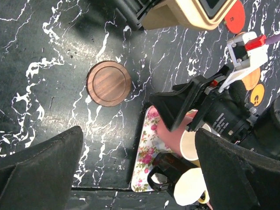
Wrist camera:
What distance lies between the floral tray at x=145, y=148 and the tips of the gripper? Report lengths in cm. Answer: Approx. 30.7 centimetres.
